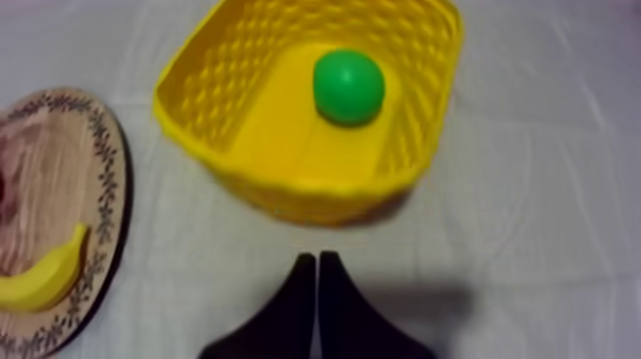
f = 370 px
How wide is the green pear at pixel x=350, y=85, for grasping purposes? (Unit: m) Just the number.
0.059
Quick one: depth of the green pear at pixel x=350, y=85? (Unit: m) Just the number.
0.290
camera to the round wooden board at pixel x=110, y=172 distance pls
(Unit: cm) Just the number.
28.8
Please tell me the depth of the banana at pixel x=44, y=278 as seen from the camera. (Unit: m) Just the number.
0.222
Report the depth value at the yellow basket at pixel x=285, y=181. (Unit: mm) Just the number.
186
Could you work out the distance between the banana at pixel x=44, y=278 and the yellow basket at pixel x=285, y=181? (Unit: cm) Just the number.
22.2
